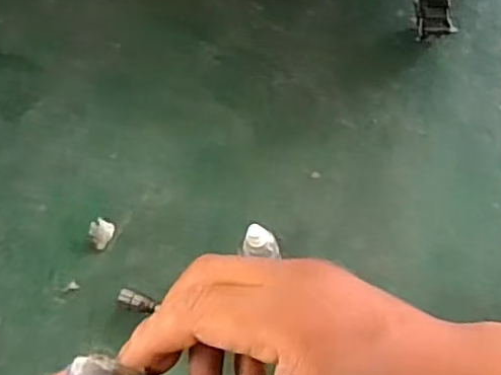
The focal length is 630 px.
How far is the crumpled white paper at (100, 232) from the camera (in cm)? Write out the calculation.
Edges: (101, 217), (101, 251)
True size ≈ 4.8 cm
Size in pixels = 251 − 217 = 34 px
Depth = focal length × true size ÷ size in pixels = 630 × 4.8 ÷ 34 = 88.9 cm
